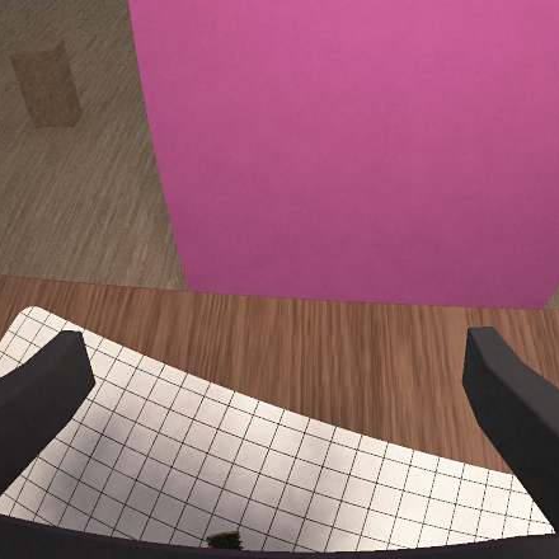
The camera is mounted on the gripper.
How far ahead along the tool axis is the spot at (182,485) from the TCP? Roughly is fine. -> about 7 centimetres
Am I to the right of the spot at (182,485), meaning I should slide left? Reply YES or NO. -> YES
